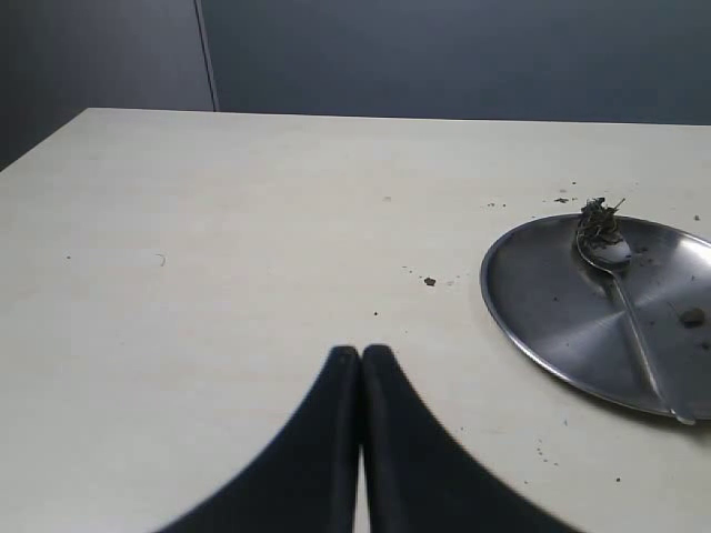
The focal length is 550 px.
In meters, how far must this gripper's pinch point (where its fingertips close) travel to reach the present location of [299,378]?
0.227

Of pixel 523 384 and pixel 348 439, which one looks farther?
pixel 523 384

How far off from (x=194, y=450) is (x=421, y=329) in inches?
6.29

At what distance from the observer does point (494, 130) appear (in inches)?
25.26

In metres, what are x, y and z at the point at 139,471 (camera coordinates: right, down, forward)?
(-0.111, 0.120, 0.288)

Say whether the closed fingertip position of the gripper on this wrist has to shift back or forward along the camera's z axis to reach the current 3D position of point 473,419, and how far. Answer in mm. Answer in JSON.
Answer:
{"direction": "forward", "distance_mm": 192}

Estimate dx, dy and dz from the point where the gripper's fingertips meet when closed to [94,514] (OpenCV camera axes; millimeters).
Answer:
(-127, 101, 149)

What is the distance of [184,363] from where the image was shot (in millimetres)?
348

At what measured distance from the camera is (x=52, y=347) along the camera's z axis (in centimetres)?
36.1

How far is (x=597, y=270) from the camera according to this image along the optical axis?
41.3 centimetres

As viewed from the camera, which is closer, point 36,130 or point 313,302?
point 313,302

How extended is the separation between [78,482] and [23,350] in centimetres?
11.8

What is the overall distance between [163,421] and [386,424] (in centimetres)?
26.5

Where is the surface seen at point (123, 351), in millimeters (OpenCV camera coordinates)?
(-149, 71, 357)

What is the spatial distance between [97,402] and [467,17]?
0.767 metres

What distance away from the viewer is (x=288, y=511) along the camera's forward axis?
0.201 feet

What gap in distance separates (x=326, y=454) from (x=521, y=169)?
526 mm

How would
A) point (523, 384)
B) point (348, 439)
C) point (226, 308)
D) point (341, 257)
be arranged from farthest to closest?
point (341, 257) → point (226, 308) → point (523, 384) → point (348, 439)

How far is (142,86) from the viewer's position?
1008 millimetres

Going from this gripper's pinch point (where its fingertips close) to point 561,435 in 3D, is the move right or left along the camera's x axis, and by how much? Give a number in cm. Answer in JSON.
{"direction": "right", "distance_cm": 11.2}

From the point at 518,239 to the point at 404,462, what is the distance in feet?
1.266

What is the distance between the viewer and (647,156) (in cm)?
58.1

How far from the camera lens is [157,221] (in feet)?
1.595

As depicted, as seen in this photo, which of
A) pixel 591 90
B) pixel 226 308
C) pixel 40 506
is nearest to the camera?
pixel 40 506

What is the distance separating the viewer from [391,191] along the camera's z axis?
0.525 metres

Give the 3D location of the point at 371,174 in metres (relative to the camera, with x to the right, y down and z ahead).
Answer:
(0.018, -0.068, 0.555)
